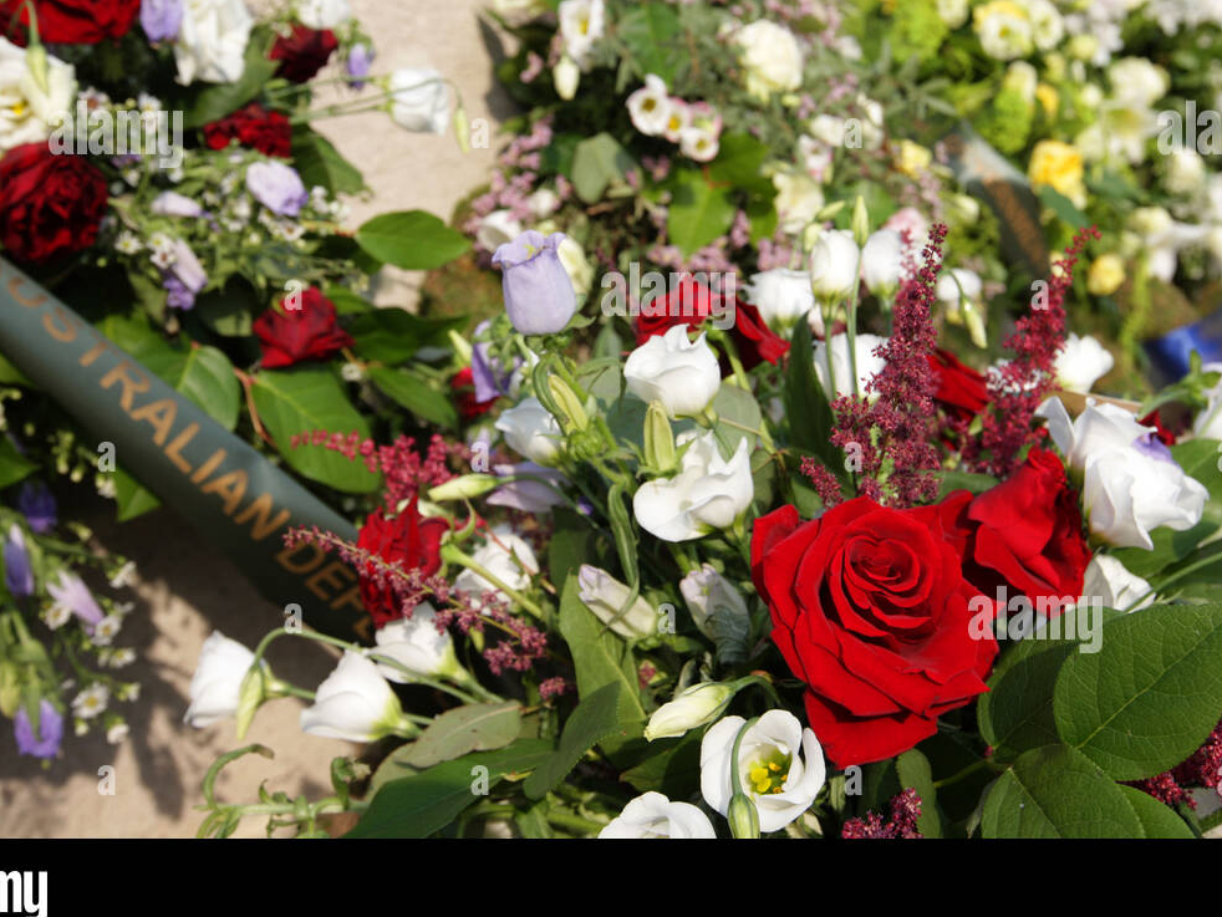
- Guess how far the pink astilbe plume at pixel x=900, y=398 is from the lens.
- 44 centimeters.
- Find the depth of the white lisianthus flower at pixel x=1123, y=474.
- 41 centimeters.
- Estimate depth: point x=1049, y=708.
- 41 centimeters.
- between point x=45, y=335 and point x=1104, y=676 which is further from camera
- Point x=45, y=335.
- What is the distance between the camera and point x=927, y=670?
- 38 centimeters.
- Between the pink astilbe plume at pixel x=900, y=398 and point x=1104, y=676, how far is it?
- 12 centimeters.
